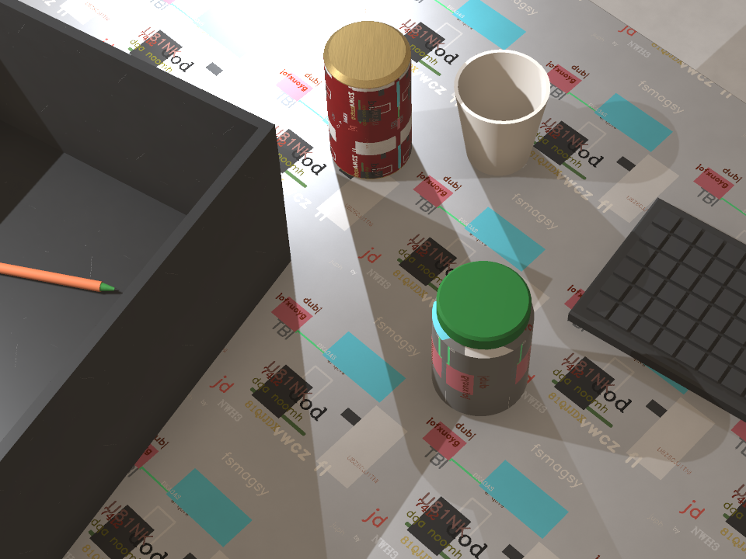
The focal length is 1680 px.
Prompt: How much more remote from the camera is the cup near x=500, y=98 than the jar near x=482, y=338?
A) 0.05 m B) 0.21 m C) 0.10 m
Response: B

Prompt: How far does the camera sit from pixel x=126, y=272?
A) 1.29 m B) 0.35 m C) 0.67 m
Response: A

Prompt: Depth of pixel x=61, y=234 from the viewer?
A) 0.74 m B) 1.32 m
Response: B

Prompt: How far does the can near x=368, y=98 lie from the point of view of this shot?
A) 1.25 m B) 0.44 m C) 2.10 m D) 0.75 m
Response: A

